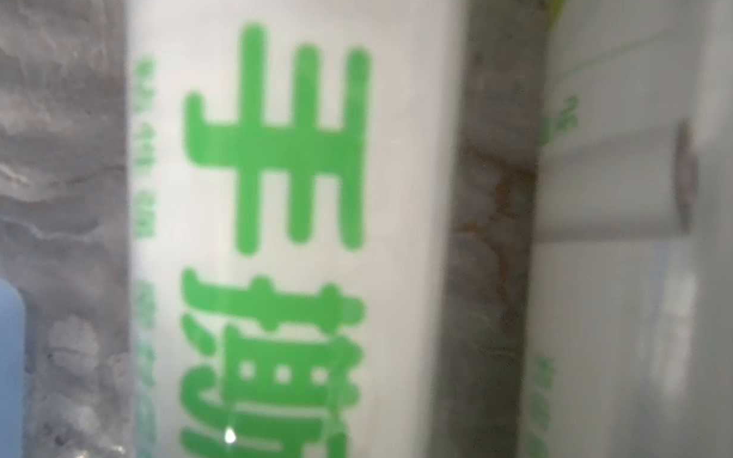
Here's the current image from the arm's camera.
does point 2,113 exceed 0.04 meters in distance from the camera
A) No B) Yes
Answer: B
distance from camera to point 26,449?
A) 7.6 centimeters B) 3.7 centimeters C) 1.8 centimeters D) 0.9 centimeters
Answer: A
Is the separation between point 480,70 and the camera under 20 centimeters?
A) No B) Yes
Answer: B
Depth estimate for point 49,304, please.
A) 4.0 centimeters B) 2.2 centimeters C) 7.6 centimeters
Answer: C
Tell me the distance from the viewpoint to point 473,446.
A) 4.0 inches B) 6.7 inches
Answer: A
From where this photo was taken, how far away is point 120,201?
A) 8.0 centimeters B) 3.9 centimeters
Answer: A
